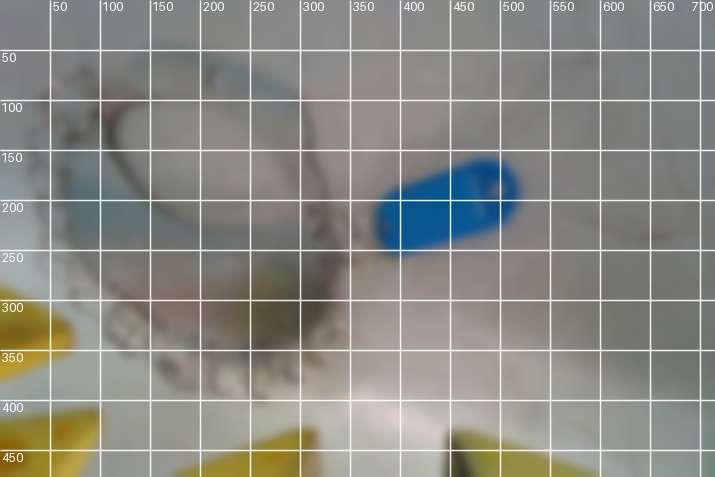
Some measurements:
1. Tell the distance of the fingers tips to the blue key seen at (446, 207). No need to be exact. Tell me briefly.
84 mm from the fingertips.
